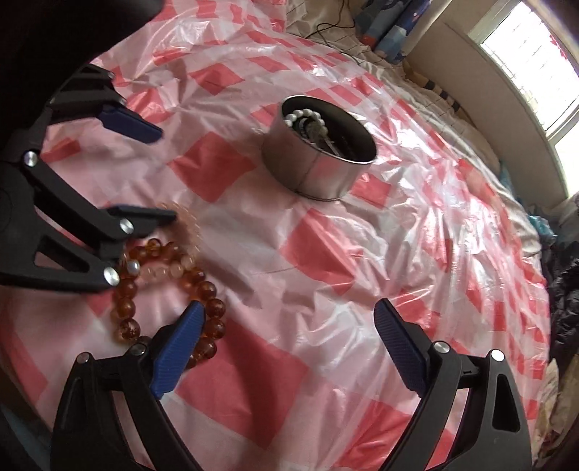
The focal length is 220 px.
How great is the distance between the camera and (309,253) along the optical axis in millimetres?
154

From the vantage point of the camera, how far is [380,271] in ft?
0.570

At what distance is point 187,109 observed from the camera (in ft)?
0.597

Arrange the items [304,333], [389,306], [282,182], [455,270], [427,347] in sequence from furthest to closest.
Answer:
[455,270], [282,182], [304,333], [389,306], [427,347]

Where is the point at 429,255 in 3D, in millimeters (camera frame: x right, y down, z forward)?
(150, 13, 206)

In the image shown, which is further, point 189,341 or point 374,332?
point 374,332

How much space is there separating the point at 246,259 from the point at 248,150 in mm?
101

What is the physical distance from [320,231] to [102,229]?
14.1cm

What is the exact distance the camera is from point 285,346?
0.357 ft

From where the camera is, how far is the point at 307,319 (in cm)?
12.4

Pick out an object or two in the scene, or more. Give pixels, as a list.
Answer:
- white pearl strand [305,113]
- amber bead bracelet [127,308]

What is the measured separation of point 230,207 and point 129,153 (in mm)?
100

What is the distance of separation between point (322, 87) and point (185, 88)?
0.738 feet

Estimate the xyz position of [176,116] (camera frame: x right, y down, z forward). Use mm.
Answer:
(-113, -125, 173)

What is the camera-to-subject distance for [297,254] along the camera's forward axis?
5.91 inches

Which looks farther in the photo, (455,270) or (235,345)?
(455,270)

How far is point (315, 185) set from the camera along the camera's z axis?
0.175 meters

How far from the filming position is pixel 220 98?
0.650ft
